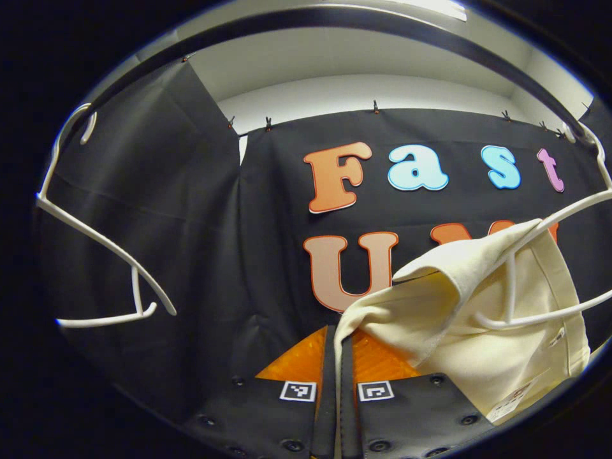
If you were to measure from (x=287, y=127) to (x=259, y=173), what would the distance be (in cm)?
32.6

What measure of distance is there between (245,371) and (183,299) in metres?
0.351

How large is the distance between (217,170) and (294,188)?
0.328m

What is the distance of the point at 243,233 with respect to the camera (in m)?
0.774

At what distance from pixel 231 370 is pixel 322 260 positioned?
54.9 centimetres

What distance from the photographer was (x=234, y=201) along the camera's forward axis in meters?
0.810

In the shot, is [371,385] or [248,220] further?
[248,220]

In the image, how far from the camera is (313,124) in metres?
0.878

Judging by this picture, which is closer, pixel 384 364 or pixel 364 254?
pixel 384 364

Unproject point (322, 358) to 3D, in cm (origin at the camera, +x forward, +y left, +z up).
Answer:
(8.9, -0.6, -7.9)

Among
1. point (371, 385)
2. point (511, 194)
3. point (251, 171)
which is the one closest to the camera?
point (371, 385)

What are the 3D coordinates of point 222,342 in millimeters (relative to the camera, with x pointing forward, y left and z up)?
(527, 287, -406)

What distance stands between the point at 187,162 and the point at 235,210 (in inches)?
12.19

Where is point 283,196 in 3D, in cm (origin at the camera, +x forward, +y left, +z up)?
(79.1, 9.1, 14.6)

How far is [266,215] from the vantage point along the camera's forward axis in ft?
2.602

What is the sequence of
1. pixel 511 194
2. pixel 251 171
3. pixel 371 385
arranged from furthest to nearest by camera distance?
pixel 251 171 > pixel 511 194 > pixel 371 385

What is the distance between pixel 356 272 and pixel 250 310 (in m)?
0.415

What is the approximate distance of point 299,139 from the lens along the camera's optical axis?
861 millimetres

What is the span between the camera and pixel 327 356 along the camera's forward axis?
0.092 m

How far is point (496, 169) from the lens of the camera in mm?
503

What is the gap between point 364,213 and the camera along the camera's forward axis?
25.92 inches

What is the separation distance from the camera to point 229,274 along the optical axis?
2.214 ft
